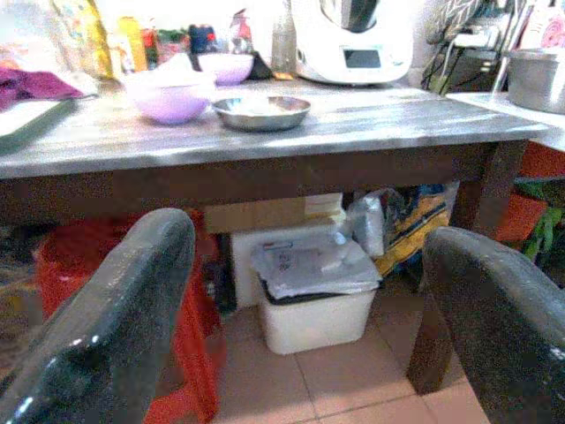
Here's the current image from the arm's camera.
the surface at (x=281, y=370) z distance from camera: 99.9cm
the surface at (x=448, y=56) z distance from camera: 100.8cm
the surface at (x=372, y=277) z distance from camera: 94.7cm
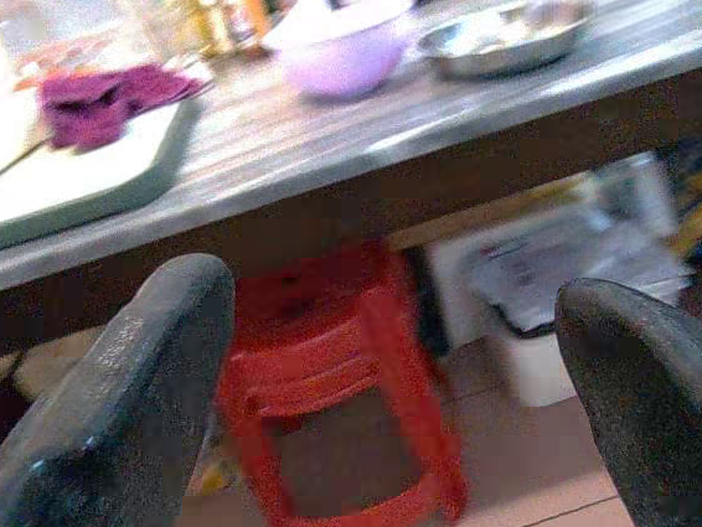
the surface at (x=450, y=75) z distance from camera: 45.4cm
the surface at (x=148, y=453) z distance from camera: 6.6cm
the surface at (x=520, y=404) z distance from camera: 100.3cm
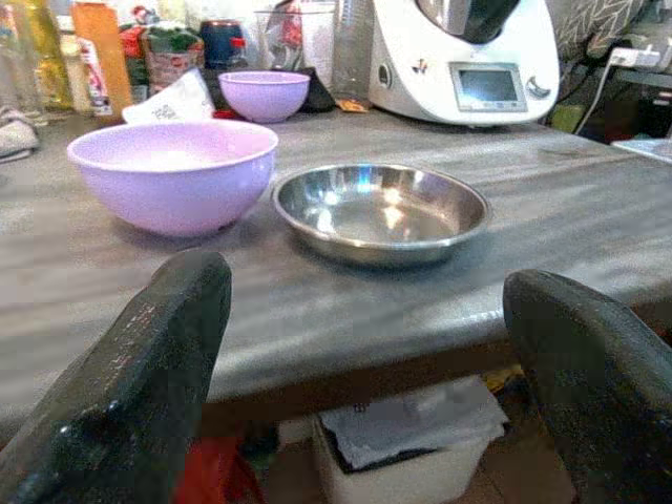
the surface at (x=482, y=200) z distance from camera: 31.5cm
the surface at (x=576, y=127) z distance from camera: 90.3cm
the surface at (x=170, y=165) z distance from camera: 35.6cm
